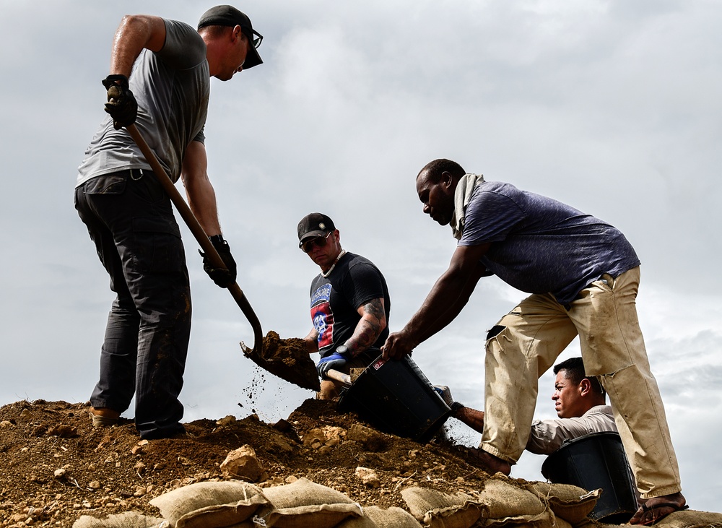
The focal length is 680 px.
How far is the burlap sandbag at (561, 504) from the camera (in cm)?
323.8
